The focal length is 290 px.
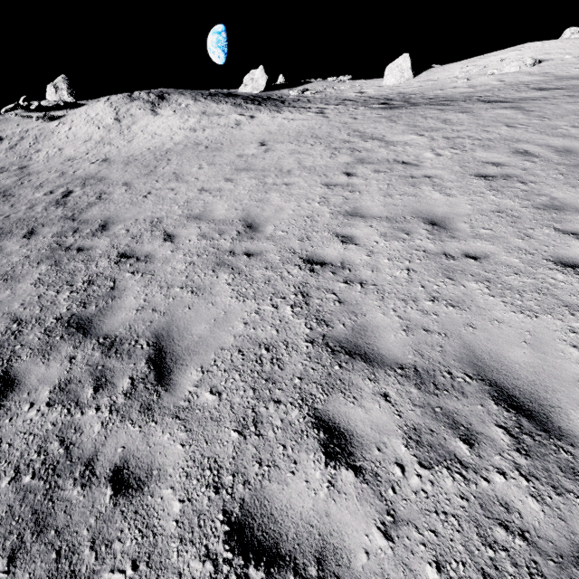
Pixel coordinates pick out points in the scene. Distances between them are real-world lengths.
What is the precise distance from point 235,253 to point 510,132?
36.7ft

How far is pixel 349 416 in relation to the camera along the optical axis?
119 inches

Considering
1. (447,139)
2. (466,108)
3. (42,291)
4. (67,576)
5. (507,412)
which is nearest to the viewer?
(67,576)

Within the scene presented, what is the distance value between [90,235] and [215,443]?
269 inches

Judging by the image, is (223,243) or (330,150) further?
(330,150)

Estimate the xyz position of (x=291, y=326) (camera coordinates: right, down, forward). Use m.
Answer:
(0.03, 0.53, 4.16)

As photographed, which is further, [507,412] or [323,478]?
[507,412]

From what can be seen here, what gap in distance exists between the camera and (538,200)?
6379 mm

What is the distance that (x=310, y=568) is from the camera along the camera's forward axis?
83.7 inches

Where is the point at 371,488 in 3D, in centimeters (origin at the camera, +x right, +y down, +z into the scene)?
(71, 171, 250)

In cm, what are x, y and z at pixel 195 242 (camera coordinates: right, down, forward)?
(-213, -108, 658)

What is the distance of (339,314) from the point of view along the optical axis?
14.0 feet

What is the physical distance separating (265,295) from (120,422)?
256 centimetres

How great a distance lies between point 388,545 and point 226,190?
914cm

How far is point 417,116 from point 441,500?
1685cm

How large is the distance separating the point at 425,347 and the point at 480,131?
11.3 meters

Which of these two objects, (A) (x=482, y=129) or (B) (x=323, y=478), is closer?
(B) (x=323, y=478)

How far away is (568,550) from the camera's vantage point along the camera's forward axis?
210 cm

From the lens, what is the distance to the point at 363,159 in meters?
10.2

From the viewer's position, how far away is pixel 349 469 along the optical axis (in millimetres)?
2629

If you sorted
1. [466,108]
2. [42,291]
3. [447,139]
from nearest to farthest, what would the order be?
[42,291], [447,139], [466,108]

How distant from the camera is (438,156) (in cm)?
945

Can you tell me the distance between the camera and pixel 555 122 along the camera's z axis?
10609 mm
